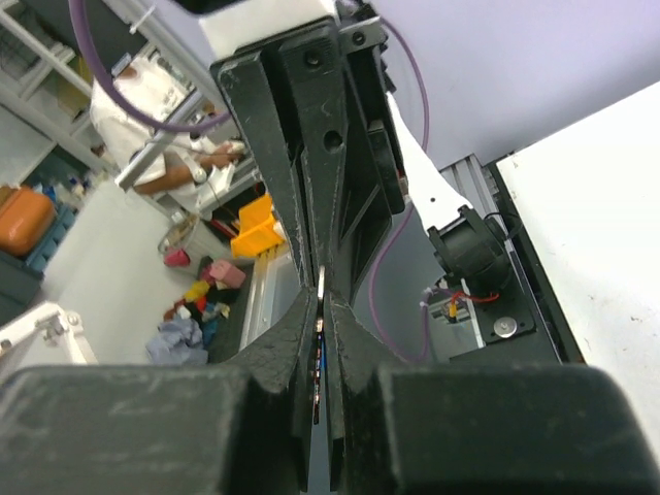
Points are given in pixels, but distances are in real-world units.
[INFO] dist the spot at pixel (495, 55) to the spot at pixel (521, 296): 0.39 m
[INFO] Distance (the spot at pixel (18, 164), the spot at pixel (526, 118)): 2.75 m
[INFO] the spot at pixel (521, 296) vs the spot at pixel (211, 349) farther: the spot at pixel (211, 349)
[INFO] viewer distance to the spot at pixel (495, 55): 0.66 m
